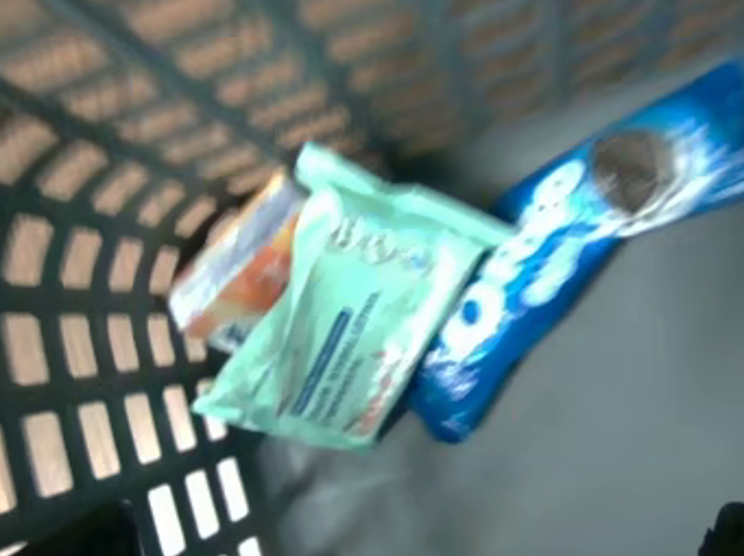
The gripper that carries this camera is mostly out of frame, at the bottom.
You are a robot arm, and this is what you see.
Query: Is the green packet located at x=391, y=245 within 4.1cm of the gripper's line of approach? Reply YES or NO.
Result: YES
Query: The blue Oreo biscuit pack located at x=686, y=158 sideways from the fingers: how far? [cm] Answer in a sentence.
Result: The left/right gap between the gripper fingers and the blue Oreo biscuit pack located at x=686, y=158 measures 10.3cm to the right.
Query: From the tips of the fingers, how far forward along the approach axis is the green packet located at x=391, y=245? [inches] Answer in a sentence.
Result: For the fingertips to be even with the green packet located at x=391, y=245, the arm must advance 6.8in.
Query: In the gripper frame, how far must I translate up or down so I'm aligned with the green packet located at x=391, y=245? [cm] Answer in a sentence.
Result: In the gripper frame, the vertical correction needed to align with the green packet located at x=391, y=245 is 2.8cm down.
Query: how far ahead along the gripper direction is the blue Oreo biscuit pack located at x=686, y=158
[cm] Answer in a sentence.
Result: The approach depth from the fingertips to the blue Oreo biscuit pack located at x=686, y=158 is about 19.7cm.
